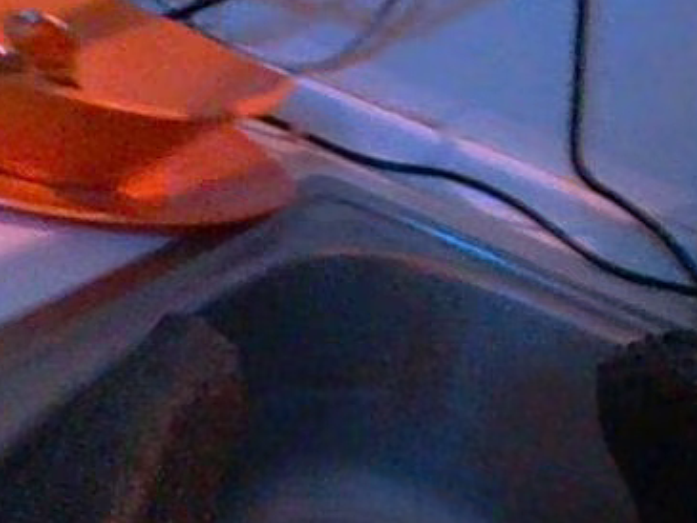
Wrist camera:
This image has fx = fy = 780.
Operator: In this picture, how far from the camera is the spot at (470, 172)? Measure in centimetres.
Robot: 50.3 centimetres
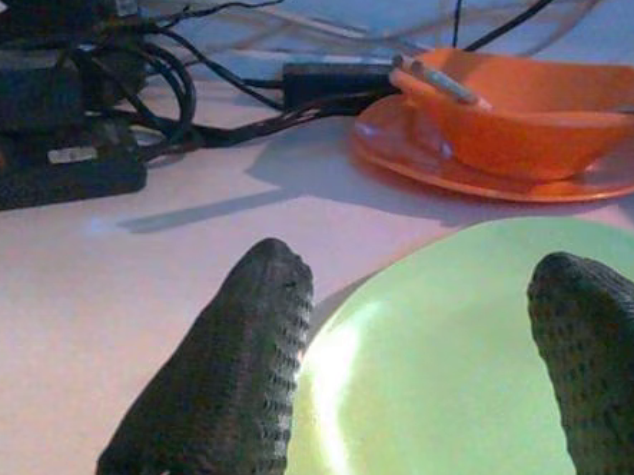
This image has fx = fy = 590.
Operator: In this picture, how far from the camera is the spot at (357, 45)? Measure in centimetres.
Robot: 54.9 centimetres
